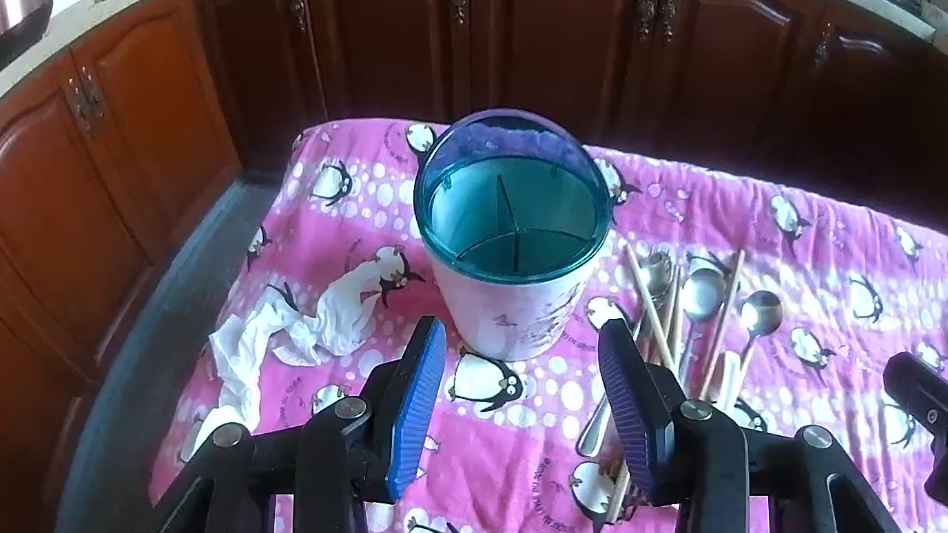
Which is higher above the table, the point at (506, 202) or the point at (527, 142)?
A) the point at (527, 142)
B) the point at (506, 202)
A
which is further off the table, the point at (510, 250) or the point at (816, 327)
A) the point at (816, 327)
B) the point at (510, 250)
B
